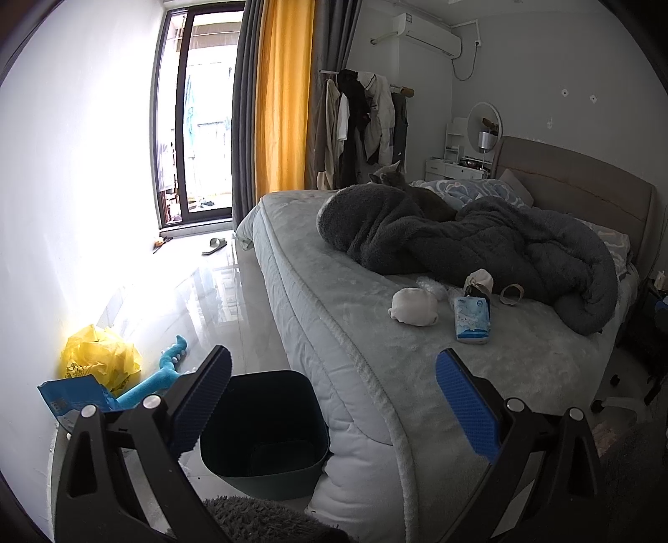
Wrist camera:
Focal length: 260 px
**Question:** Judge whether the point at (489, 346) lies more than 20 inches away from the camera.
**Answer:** No

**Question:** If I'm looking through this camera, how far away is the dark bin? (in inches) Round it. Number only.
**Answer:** 22

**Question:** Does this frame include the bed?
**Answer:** Yes

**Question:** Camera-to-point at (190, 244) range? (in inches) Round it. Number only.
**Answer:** 71

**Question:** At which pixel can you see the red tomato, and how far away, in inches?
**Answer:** Not in view

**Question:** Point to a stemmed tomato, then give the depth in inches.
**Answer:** Not in frame

